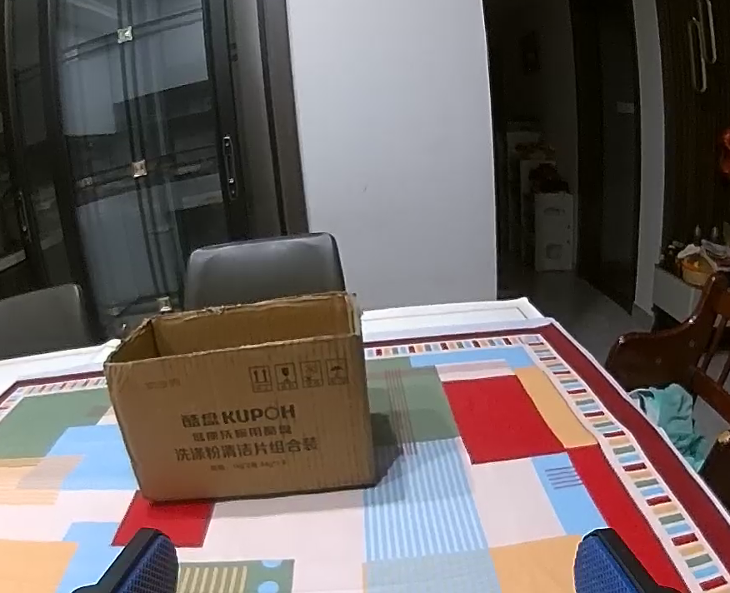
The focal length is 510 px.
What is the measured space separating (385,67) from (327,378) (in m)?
1.32

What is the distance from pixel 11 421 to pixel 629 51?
3276 mm

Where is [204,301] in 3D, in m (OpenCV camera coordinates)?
(-0.378, 0.003, 1.179)

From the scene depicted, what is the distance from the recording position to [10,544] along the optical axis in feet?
1.28

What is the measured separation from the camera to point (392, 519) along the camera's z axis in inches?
16.35

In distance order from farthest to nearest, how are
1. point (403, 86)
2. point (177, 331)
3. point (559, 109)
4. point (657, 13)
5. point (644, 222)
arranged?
point (559, 109) → point (644, 222) → point (657, 13) → point (403, 86) → point (177, 331)

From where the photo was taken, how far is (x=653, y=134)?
233.8 cm

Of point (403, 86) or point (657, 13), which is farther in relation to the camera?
point (657, 13)

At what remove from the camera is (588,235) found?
3421mm

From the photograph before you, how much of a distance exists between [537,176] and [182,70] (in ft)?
9.24

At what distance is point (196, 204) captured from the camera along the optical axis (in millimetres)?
1725

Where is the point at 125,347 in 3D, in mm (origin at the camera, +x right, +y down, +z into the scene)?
(-238, 44, 471)

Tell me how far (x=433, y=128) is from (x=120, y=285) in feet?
4.13

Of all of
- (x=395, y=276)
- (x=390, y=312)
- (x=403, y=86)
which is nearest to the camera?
(x=390, y=312)

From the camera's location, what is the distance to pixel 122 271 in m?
1.80

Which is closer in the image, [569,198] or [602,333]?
[602,333]

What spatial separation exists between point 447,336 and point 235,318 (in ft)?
1.22

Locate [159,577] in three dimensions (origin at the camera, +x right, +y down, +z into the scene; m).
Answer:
(-0.045, 0.058, 0.092)

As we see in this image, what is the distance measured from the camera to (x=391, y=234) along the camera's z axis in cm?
163.8

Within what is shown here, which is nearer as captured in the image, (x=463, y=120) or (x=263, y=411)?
(x=263, y=411)

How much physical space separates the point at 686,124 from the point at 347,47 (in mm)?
1800

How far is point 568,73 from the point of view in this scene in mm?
3279

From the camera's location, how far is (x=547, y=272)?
3.69m
